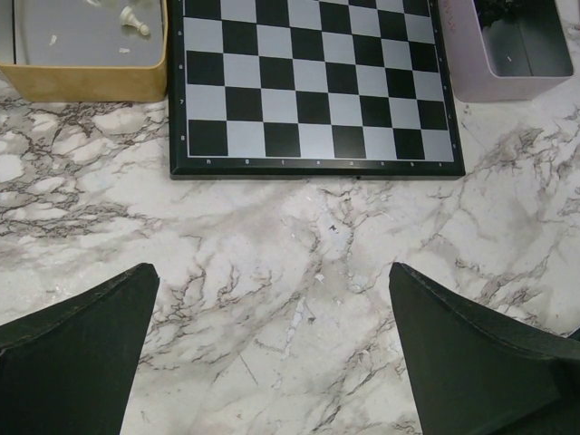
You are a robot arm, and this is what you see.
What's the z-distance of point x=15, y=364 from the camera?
7.1 cm
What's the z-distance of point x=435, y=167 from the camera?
38.2 cm
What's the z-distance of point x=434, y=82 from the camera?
40.0 cm
